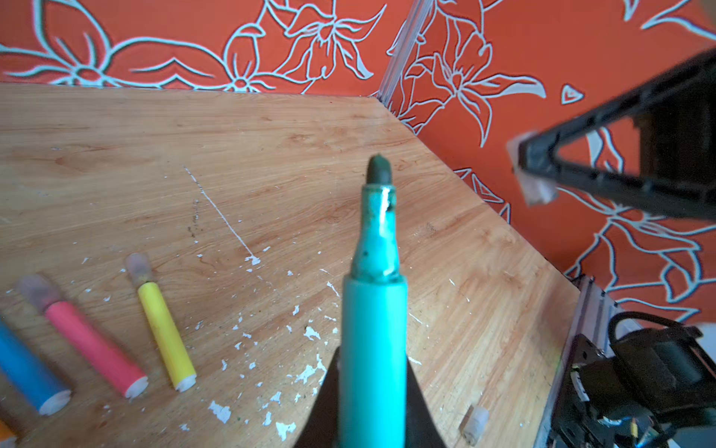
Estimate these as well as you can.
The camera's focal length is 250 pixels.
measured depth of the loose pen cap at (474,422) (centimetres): 27
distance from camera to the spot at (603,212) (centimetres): 55
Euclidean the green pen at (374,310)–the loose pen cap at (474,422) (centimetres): 32
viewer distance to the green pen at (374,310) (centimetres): 5
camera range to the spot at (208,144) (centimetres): 40
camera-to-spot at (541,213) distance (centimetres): 63
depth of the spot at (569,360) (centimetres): 39
